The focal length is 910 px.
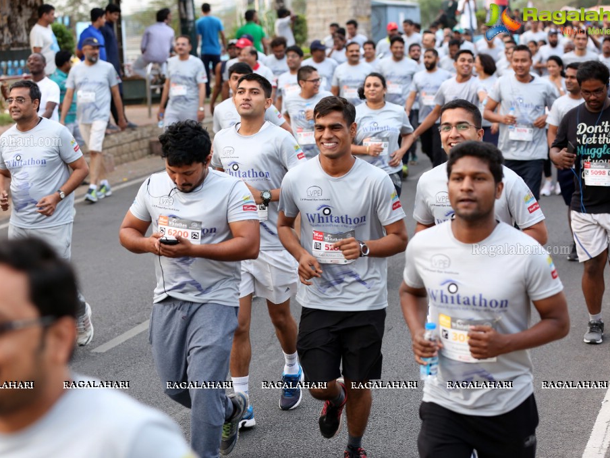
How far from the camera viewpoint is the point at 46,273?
2.03m

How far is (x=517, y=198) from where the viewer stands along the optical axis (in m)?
5.13

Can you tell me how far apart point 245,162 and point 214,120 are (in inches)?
86.0

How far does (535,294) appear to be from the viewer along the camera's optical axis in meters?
3.78

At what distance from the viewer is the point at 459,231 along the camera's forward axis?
3865 mm

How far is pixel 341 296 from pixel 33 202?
329 cm

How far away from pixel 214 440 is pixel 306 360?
808 mm

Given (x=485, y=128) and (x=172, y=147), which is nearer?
(x=172, y=147)

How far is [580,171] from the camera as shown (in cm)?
751

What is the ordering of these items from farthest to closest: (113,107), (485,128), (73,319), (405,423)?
(113,107)
(485,128)
(405,423)
(73,319)

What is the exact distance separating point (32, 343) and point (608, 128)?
6.20 metres

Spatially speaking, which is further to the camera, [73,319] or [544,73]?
[544,73]

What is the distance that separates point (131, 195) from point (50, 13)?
362 cm

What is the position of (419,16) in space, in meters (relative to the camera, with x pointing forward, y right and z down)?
(41.18, 5.15, -9.56)

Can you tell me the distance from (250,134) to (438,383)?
3365mm

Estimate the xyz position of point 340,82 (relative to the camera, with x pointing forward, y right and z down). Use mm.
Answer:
(14737, 571, -2357)

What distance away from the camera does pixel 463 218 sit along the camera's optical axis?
380cm

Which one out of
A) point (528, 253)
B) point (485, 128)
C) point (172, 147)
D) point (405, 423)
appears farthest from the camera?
point (485, 128)

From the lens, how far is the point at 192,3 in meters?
20.4

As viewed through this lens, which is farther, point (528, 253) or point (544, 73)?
point (544, 73)

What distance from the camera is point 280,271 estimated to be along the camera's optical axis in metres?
6.38

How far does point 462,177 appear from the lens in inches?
151

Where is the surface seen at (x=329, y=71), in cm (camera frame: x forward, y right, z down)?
(1616, 44, -278)
